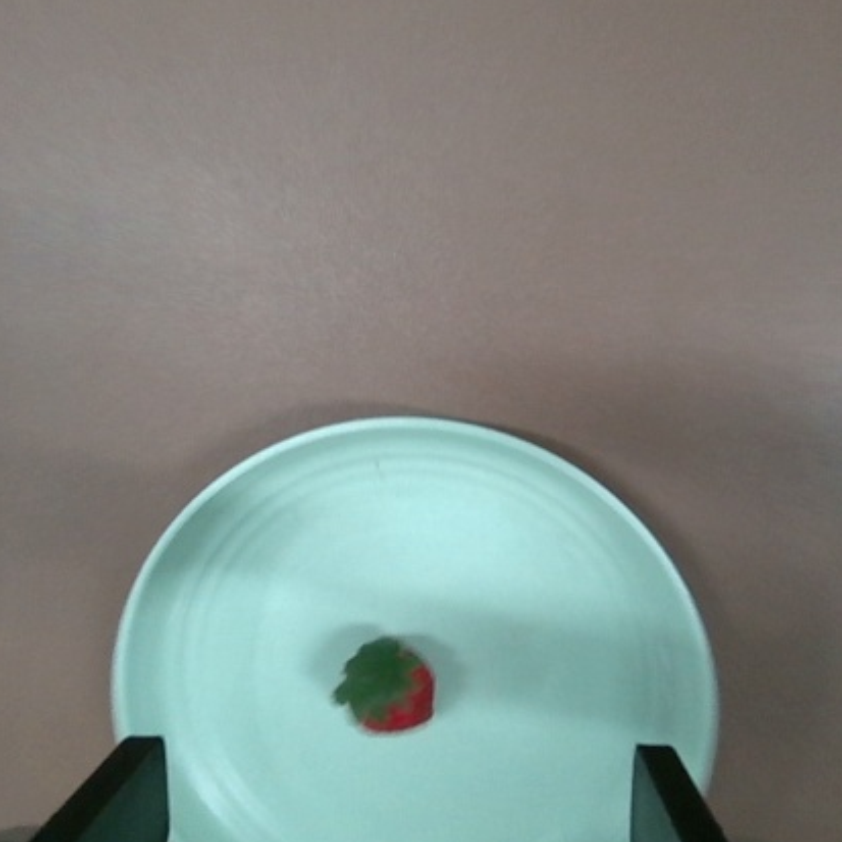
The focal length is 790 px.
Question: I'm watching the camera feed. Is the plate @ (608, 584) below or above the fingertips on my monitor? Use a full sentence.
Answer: In the camera image, the plate @ (608, 584) is above the fingertips.

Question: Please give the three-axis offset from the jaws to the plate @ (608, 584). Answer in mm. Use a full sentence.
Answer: In the end effector's own frame, reaching the plate @ (608, 584) takes a move of 63 mm to the right, 22 mm up and 102 mm forward.

